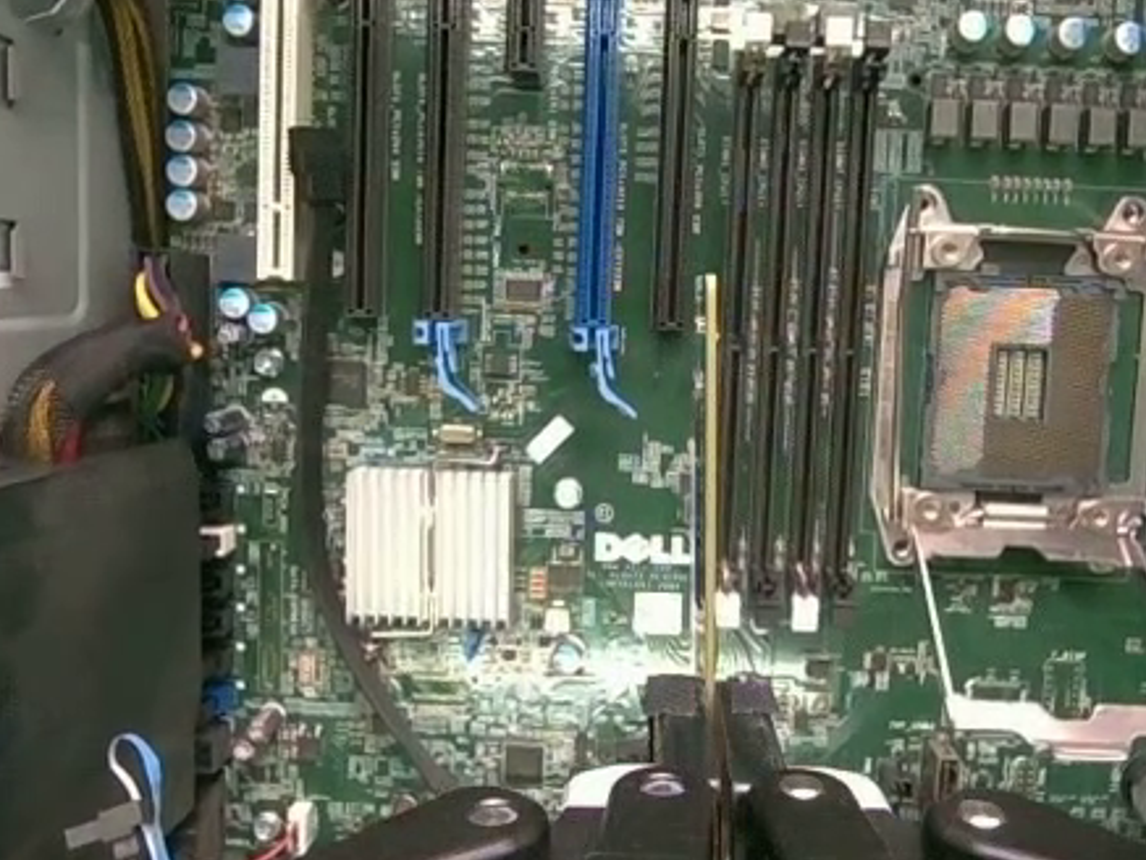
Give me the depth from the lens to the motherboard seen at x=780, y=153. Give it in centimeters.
27.3 centimeters

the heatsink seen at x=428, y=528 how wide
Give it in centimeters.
4.5 centimeters

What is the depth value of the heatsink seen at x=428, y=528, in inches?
10.9 inches

